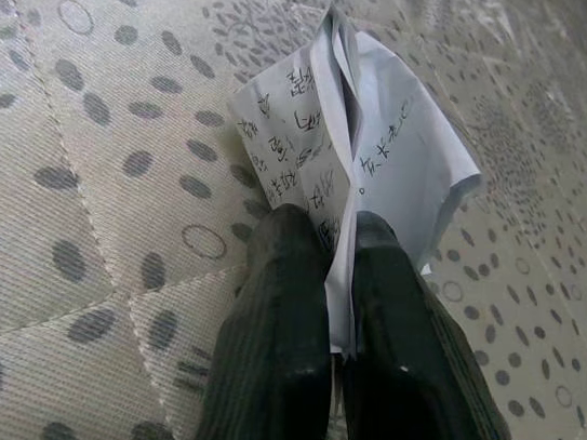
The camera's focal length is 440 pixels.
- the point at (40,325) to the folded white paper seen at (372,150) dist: 8.2 cm
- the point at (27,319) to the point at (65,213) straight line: 2.3 cm
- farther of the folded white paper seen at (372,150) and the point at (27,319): the folded white paper seen at (372,150)
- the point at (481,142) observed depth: 24.8 cm
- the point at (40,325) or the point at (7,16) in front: the point at (40,325)
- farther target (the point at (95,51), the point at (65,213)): the point at (95,51)
